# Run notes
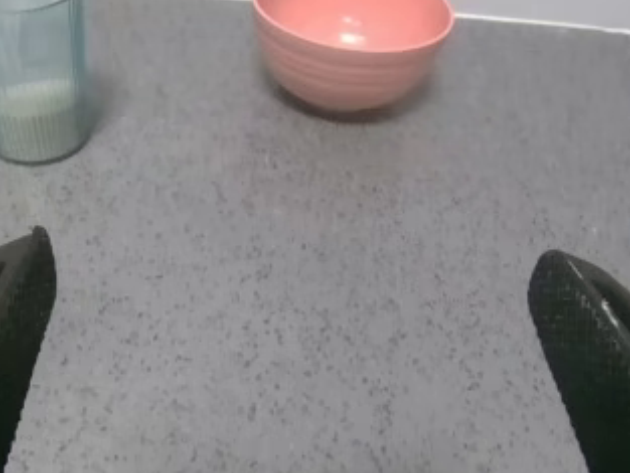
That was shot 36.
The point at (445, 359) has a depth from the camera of 35.0 centimetres.
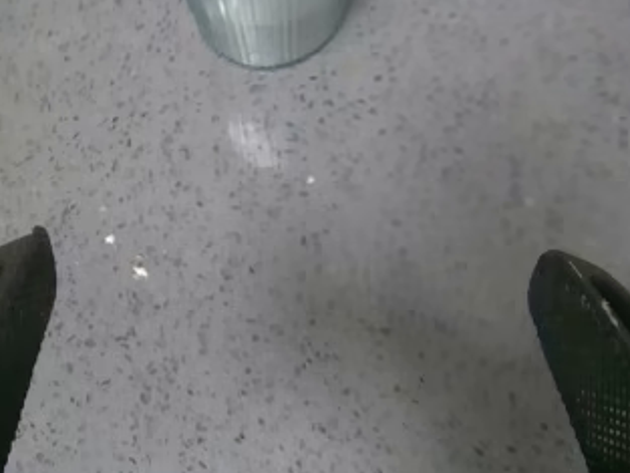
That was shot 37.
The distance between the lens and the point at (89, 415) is 26.3 centimetres.
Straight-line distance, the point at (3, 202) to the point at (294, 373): 15.5 centimetres.
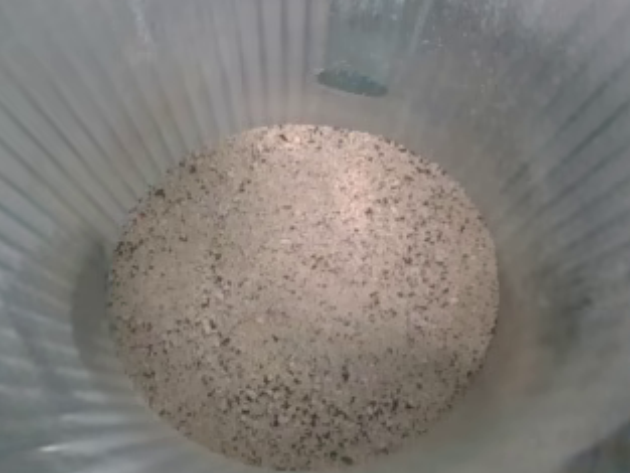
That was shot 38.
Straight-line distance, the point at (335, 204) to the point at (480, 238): 3.4 centimetres.
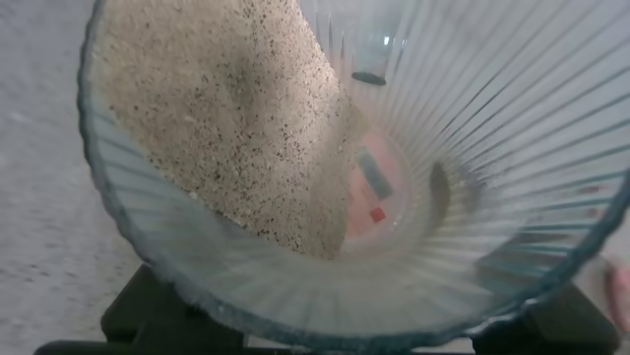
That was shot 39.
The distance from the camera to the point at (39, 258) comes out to 18.8 centimetres.
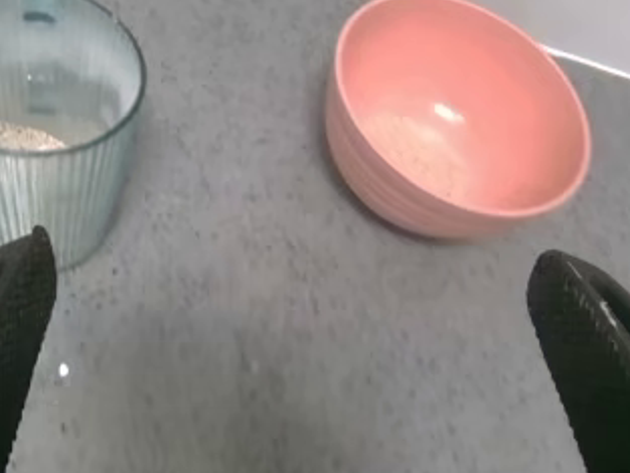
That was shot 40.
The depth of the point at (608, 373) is 9.9 centimetres.
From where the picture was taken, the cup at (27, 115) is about 30.4 centimetres away.
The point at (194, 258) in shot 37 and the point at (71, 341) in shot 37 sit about 6.4 centimetres from each other.
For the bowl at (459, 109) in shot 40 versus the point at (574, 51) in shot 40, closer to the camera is the bowl at (459, 109) in shot 40.
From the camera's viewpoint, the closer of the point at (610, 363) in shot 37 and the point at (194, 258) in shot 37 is the point at (610, 363) in shot 37.
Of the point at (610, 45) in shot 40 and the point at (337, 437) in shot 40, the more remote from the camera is the point at (610, 45) in shot 40.
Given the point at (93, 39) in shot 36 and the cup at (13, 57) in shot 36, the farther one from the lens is the point at (93, 39) in shot 36.
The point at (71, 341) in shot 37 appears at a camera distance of 27.2 centimetres.
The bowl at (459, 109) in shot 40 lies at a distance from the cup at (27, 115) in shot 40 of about 25.4 centimetres.
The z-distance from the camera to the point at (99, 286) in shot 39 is 20.1 centimetres.
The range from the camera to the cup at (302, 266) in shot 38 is 15.6 centimetres.
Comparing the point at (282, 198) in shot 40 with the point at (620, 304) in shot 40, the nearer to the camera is the point at (620, 304) in shot 40.
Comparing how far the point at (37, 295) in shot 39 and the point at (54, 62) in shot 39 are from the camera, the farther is the point at (54, 62) in shot 39.
